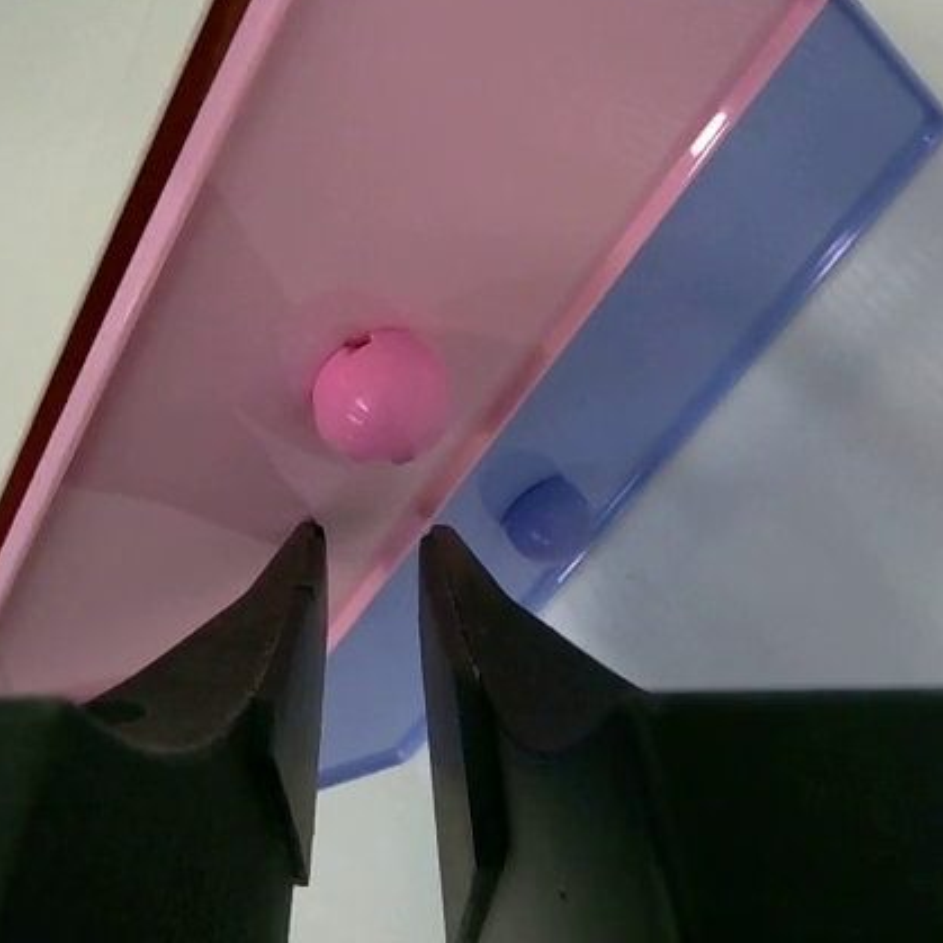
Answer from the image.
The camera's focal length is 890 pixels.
- est. distance the round blue knob at (550, 521) to the pink drawer at (491, 59): 4.7 inches
- camera range to the pink drawer: 4.1 inches
- width across the round blue knob: 0.8 inches
